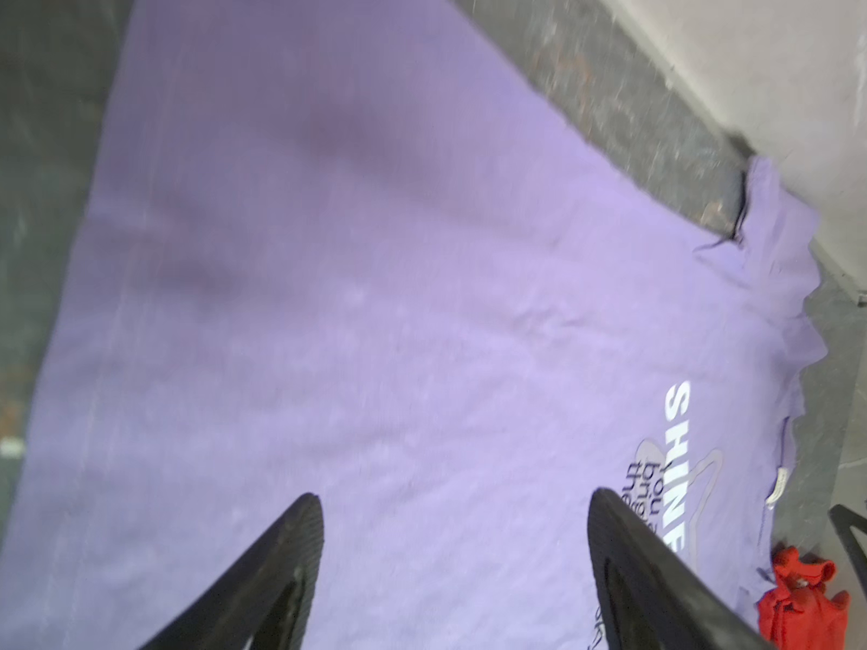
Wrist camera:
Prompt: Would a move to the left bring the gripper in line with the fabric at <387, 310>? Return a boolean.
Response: true

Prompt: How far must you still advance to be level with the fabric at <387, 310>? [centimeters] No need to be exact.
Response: 9

